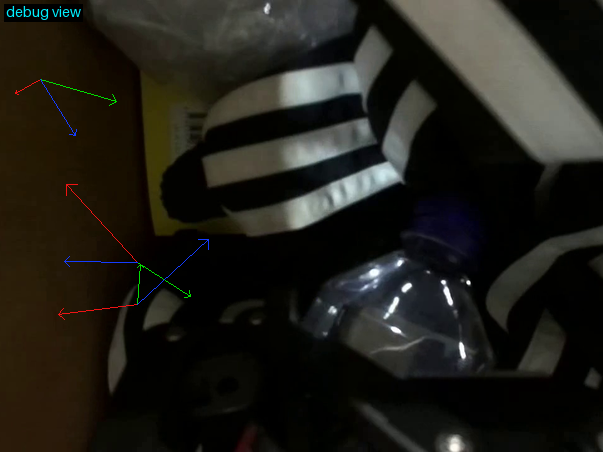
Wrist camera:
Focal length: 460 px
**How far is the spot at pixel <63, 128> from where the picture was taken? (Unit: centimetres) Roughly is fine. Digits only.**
15

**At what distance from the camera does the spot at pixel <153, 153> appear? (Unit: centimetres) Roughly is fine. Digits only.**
20

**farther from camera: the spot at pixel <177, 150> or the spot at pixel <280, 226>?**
spot at pixel <177, 150>

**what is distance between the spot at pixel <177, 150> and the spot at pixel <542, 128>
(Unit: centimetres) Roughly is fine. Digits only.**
16

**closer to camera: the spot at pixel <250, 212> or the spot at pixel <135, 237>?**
spot at pixel <250, 212>

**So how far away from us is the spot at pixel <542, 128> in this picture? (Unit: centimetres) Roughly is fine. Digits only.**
7

